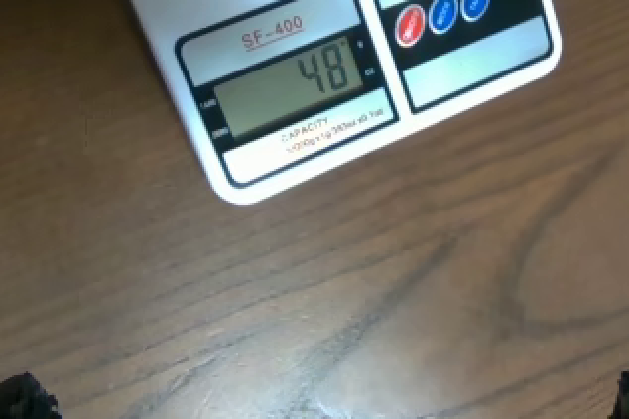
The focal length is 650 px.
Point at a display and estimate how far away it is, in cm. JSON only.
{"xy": [308, 78], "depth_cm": 23.0}
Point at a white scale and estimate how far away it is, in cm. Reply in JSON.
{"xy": [348, 12], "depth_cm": 23.1}
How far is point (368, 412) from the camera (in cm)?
25.9
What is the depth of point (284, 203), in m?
0.248
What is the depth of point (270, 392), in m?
0.249
